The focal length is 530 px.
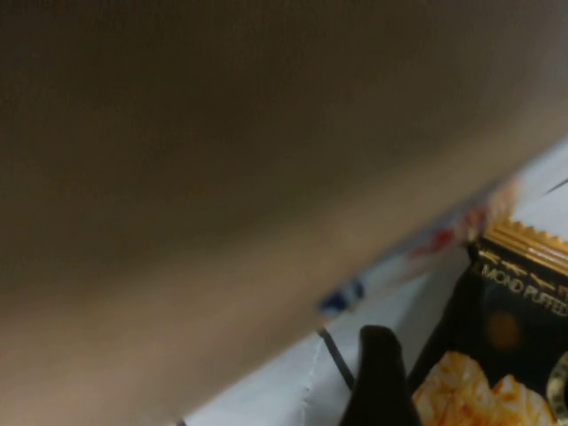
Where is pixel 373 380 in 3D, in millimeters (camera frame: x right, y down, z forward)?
(14, 25, 84)

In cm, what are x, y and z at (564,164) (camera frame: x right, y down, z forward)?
(7.8, -1.5, 14.9)

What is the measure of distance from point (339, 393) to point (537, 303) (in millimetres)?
60

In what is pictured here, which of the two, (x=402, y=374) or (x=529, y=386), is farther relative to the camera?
(x=529, y=386)

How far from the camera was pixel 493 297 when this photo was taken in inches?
5.72

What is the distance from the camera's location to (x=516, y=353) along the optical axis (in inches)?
5.60

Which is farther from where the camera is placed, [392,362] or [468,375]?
[468,375]

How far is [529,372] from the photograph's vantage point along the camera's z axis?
141 mm

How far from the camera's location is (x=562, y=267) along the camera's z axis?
141mm

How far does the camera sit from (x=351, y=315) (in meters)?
0.157

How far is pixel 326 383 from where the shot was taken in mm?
158

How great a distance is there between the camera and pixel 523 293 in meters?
0.143

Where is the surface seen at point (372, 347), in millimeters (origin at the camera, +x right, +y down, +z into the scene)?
(16, 22, 94)

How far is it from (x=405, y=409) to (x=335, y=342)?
8.2 centimetres

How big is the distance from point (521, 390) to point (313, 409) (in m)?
0.057

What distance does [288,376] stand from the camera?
0.524ft

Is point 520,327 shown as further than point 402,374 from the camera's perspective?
Yes

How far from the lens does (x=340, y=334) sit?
0.158 metres

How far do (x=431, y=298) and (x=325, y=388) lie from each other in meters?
0.041
